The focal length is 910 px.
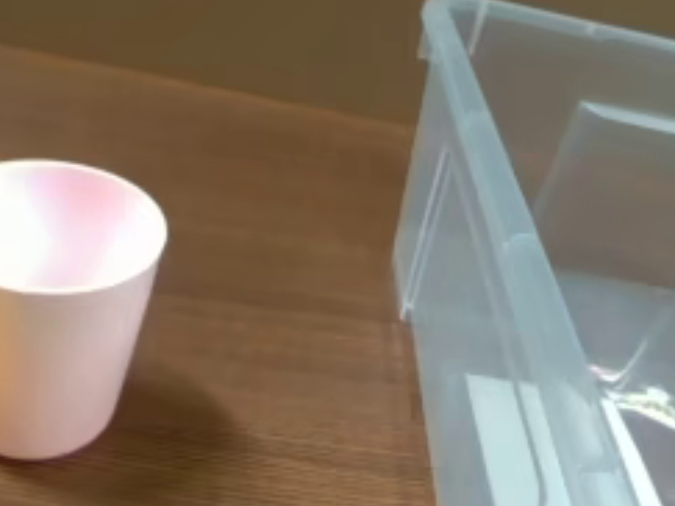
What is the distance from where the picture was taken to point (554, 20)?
45.2 cm

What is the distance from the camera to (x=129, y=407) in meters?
0.34

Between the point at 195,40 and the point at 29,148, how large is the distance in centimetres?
14.7

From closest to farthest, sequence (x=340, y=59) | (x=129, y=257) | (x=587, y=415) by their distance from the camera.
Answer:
(x=587, y=415), (x=129, y=257), (x=340, y=59)

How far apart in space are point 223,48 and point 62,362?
0.35 m

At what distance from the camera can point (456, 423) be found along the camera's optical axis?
0.32m

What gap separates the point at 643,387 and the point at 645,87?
157 mm

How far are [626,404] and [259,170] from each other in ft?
0.78

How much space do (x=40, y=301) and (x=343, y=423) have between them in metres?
0.15

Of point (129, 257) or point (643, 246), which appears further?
point (643, 246)

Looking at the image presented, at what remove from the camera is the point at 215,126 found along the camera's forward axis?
21.95 inches

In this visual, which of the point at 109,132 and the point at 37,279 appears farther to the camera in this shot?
the point at 109,132

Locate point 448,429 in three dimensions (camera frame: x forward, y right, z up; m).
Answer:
(0.335, 0.041, -0.065)

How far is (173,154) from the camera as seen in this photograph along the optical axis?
51.6 cm

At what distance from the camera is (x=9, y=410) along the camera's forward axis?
0.29 m

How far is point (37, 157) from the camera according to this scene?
1.573 ft

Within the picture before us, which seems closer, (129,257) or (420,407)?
(129,257)

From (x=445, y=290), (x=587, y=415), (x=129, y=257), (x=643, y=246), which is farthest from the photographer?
(x=643, y=246)

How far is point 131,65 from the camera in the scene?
1.934 ft

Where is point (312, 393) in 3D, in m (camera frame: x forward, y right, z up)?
(0.376, -0.010, -0.058)

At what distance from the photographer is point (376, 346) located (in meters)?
0.41

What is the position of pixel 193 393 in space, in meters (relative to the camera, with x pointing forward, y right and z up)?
(0.360, -0.057, -0.055)

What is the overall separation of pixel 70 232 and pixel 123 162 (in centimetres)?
17.0
